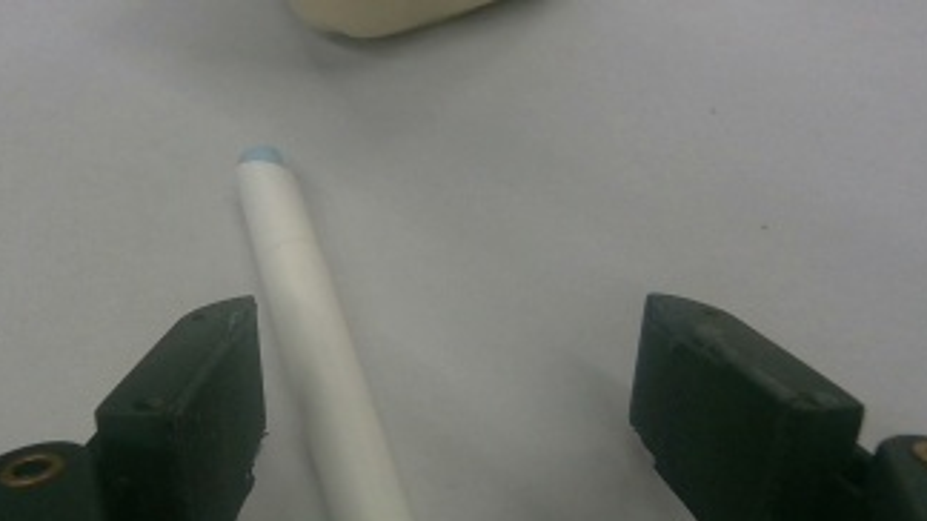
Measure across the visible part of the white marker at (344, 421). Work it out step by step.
True size: about 1.3 cm
Opposite edges: (306, 434), (374, 412)
Size in pixels = sqrt((374 - 306)^2 + (434 - 412)^2) = 71 px
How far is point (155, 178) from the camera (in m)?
0.148
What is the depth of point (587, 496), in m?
0.106
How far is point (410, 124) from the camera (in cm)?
14.8
